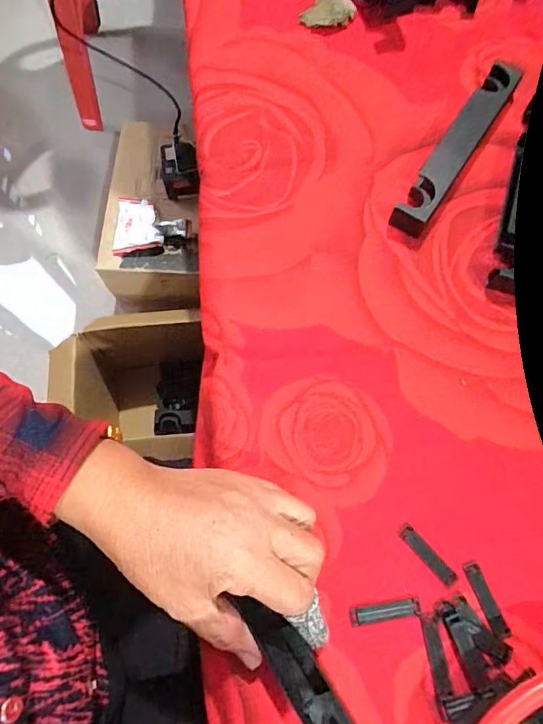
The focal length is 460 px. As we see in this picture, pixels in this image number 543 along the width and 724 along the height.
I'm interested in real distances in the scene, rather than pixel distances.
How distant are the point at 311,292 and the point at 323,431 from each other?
0.400ft

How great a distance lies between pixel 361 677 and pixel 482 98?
19.24 inches

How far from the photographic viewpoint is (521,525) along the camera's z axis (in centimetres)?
31.7

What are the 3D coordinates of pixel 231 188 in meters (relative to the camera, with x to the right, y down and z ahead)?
(-0.037, -0.162, 0.431)

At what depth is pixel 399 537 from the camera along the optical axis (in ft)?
1.033

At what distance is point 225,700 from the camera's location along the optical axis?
0.292 metres

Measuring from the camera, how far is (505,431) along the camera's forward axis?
0.342m

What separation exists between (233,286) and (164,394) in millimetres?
496

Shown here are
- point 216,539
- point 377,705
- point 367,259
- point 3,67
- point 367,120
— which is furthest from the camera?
point 3,67

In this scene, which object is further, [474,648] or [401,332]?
[401,332]

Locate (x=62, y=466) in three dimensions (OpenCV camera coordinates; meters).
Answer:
(-0.115, 0.057, 0.254)

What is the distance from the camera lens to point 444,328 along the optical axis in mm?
375

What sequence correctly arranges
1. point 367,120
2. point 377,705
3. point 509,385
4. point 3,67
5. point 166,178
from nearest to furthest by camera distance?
point 377,705
point 509,385
point 367,120
point 166,178
point 3,67

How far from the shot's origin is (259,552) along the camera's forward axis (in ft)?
0.827

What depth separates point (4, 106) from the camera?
1319mm

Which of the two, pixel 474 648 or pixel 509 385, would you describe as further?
pixel 509 385

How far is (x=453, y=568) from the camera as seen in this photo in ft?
1.010

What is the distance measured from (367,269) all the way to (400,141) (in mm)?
146

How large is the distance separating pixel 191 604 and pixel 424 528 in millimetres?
164

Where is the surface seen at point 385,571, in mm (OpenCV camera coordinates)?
(76, 140, 308)

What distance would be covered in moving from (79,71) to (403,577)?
1.188 metres

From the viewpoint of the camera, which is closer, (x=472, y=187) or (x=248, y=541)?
(x=248, y=541)

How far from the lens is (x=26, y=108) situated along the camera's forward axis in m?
1.269
